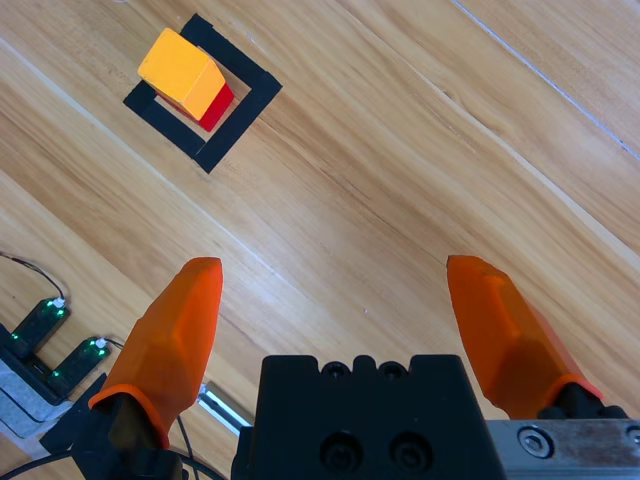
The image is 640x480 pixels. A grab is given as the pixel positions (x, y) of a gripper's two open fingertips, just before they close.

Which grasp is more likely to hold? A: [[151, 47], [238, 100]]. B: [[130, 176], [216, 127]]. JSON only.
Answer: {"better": "A", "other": "slips"}

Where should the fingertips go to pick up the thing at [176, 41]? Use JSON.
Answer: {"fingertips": [[145, 121], [221, 36]]}

